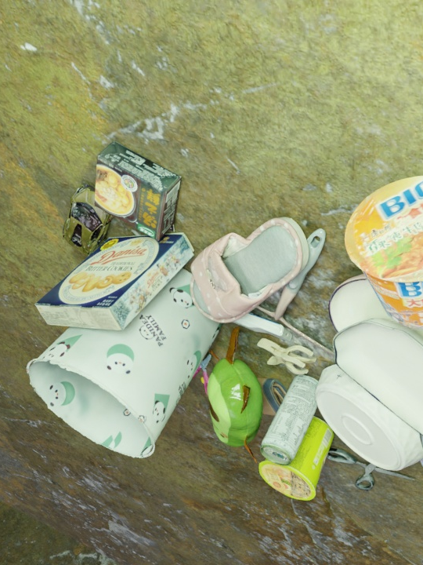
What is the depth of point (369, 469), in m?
1.331
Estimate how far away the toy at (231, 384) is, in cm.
119.5
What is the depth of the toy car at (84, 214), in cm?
115.3
